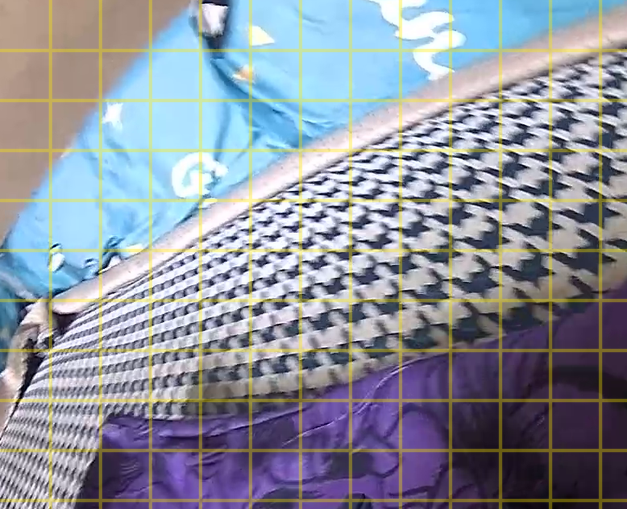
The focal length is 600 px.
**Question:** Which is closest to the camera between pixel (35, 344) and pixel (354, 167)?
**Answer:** Should be pixel (354, 167).

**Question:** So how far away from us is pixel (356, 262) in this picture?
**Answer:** The camera is 31.2 centimetres from pixel (356, 262).

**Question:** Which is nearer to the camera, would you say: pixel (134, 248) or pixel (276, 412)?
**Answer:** That's pixel (276, 412).

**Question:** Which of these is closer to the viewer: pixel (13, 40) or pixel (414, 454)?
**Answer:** Should be pixel (414, 454).

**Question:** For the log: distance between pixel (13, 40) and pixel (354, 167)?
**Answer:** Estimated: 136.7 centimetres.

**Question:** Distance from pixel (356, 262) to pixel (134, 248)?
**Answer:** roughly 43.3 centimetres

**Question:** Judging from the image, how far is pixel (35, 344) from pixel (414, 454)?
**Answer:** My estimate is 84.4 centimetres.

